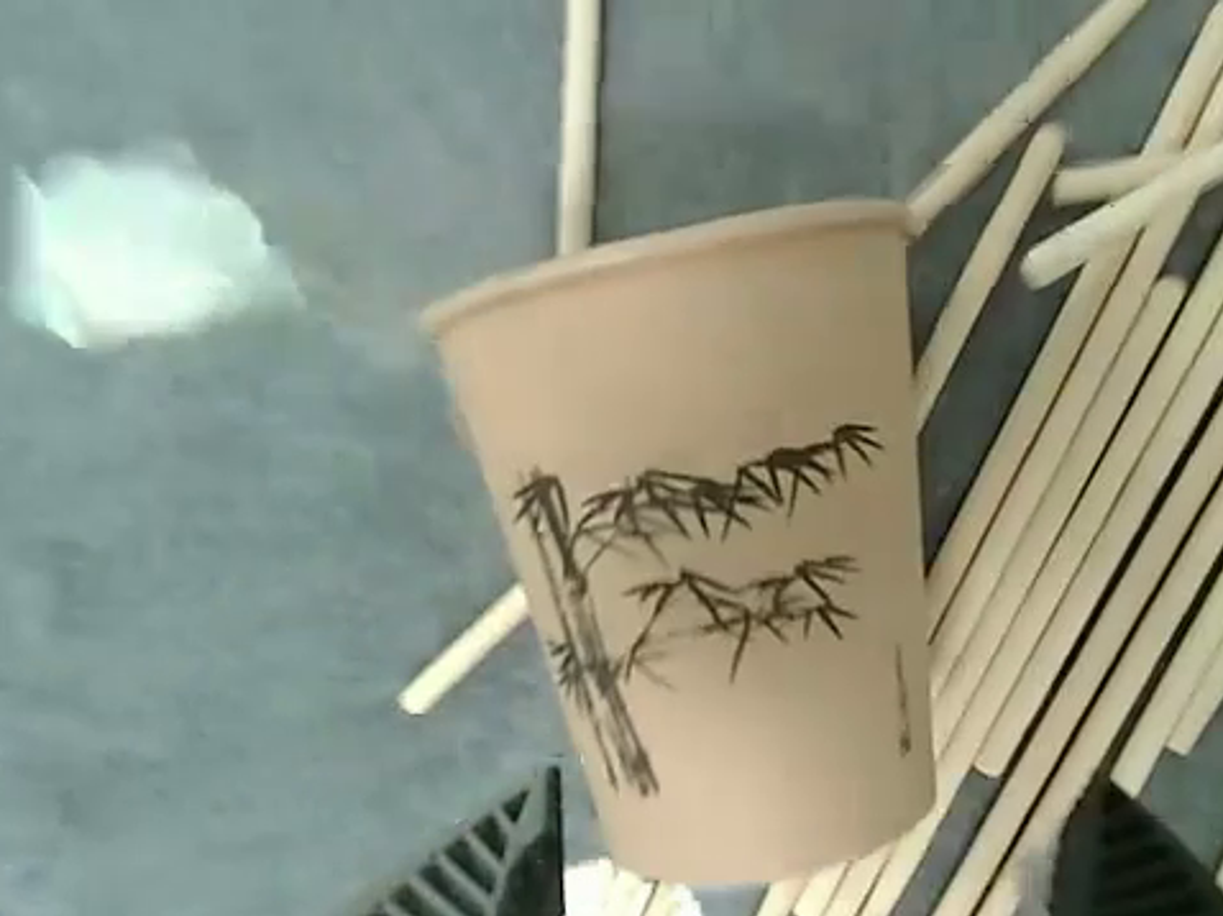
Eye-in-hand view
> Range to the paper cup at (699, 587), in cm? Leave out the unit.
13.4
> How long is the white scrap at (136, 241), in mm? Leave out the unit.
40
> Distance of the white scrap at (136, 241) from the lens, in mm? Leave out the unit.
183
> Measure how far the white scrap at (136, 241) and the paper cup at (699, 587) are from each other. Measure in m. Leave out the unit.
0.112
